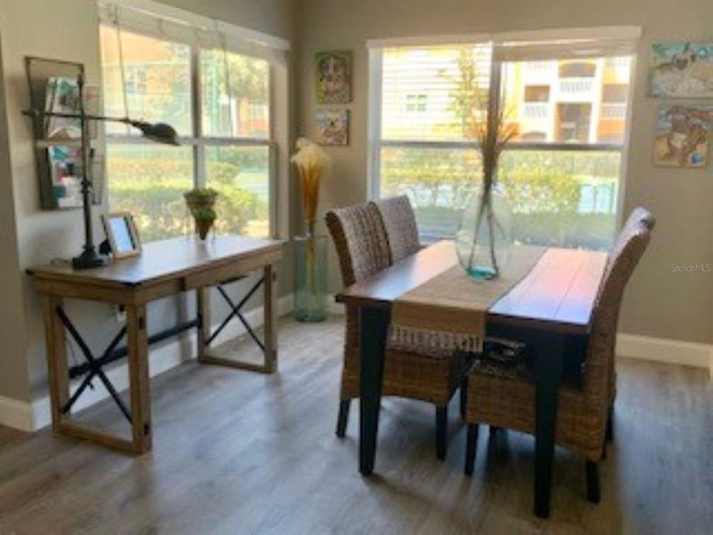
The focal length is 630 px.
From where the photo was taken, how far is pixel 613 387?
2.72 m

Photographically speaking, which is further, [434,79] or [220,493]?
[434,79]

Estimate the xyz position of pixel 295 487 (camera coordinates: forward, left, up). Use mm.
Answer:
(2412, 234, -842)

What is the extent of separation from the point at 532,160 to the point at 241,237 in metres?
1.96

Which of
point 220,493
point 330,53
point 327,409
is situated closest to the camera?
point 220,493

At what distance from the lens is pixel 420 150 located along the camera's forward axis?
4.54 metres

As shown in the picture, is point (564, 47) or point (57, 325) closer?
point (57, 325)

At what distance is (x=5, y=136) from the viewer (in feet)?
8.60

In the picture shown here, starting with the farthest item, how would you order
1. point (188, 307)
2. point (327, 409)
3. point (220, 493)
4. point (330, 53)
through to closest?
point (330, 53) > point (188, 307) > point (327, 409) > point (220, 493)

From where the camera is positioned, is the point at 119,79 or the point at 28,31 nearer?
the point at 28,31

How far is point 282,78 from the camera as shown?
4539 mm

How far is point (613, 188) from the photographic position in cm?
402

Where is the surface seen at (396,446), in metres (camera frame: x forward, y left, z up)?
(2.76, -0.17, -0.78)

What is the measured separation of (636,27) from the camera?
3.71 m

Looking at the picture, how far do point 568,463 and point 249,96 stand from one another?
3.05 meters

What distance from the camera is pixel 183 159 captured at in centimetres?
372

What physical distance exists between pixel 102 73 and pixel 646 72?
9.92 feet

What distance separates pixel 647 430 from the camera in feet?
9.70

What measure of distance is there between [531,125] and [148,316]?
2667mm

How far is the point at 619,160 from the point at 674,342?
3.89 ft

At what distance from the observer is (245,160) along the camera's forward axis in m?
4.31

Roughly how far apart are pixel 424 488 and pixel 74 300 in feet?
5.93

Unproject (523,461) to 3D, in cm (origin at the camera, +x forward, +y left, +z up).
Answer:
(267, -71, -82)
